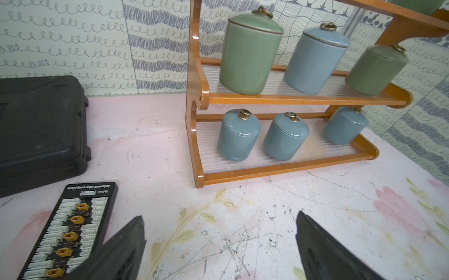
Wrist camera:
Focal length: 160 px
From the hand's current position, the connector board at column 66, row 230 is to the left.
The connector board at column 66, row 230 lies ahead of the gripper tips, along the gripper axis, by 0.07 m.
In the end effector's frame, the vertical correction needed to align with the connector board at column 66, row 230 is 0.11 m down.
